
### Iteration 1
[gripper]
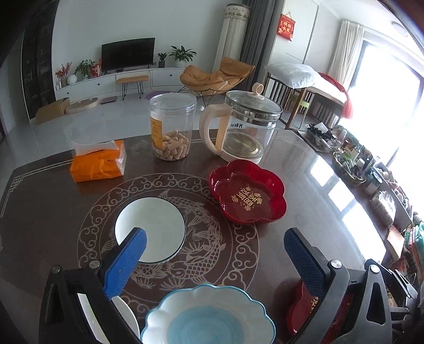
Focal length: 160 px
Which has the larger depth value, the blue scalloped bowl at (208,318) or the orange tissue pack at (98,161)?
orange tissue pack

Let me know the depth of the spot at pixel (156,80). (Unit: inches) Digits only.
82.1

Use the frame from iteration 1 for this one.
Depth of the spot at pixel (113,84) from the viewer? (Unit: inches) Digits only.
71.4


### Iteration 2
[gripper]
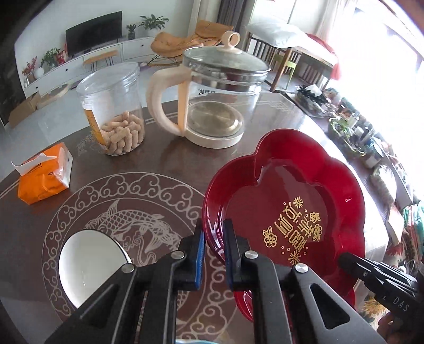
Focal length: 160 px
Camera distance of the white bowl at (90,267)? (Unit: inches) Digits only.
5.9

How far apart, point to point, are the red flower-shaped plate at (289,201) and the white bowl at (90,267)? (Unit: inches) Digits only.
10.5

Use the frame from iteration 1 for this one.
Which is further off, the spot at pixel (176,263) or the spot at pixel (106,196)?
spot at pixel (106,196)

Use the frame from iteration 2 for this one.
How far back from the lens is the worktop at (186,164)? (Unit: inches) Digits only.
11.7

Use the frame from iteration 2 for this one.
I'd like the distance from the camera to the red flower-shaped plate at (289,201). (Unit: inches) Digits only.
6.4

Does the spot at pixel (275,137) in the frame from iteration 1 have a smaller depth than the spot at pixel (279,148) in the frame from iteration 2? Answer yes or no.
no

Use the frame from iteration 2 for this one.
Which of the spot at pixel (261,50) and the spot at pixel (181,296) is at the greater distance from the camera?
spot at pixel (261,50)

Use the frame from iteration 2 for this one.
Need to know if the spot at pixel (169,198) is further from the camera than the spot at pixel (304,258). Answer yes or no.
yes

